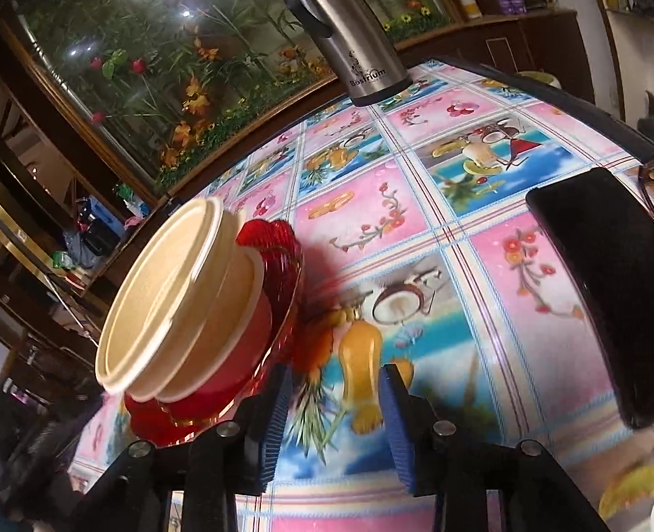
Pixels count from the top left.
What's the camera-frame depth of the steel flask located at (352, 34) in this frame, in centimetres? 40.7 cm from the camera.
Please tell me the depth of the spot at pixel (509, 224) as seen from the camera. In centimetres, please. Somewhere near 17.6 cm.
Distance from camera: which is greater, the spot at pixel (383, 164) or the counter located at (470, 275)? The spot at pixel (383, 164).
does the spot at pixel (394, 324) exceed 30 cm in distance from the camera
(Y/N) N.
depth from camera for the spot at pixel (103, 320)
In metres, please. Around 1.957 m.
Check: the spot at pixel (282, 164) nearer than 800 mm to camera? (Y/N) Y.
